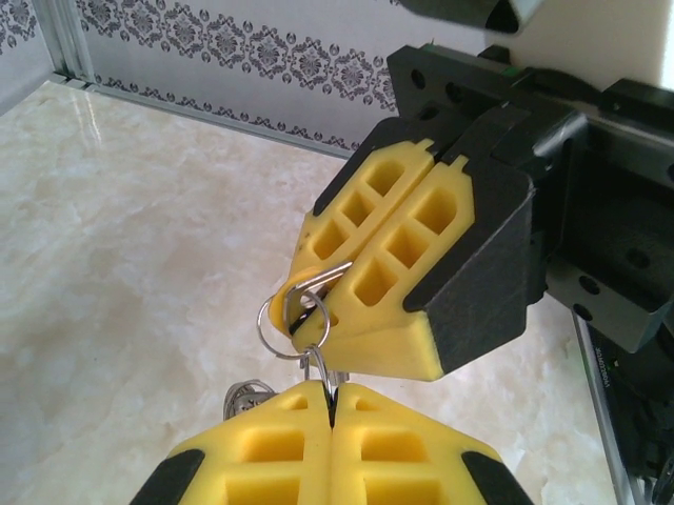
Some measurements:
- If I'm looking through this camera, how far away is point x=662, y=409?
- 14.8 in
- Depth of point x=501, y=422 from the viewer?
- 14.0 in
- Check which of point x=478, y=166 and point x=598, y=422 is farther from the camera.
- Point x=598, y=422
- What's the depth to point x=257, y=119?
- 25.3 in
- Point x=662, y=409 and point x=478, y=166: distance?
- 16.6 in
